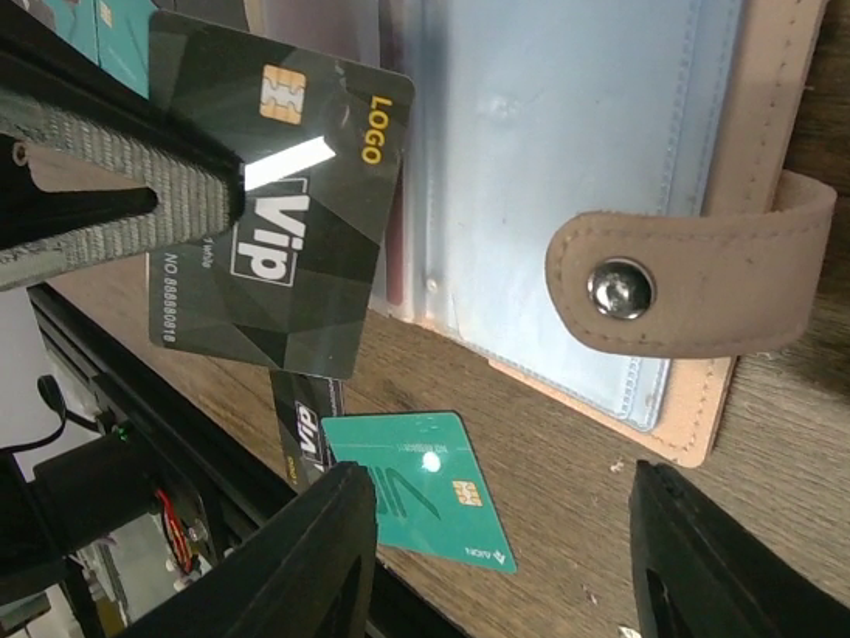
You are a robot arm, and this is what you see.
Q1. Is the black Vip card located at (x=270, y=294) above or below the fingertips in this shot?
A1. Above

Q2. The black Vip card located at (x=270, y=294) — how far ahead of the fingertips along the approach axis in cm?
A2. 6cm

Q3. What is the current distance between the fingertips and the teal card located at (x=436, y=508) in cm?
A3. 12cm

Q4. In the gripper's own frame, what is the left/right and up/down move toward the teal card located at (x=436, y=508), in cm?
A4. Left: 2cm, then down: 8cm

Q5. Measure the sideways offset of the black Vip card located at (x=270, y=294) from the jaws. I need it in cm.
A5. Left: 6cm

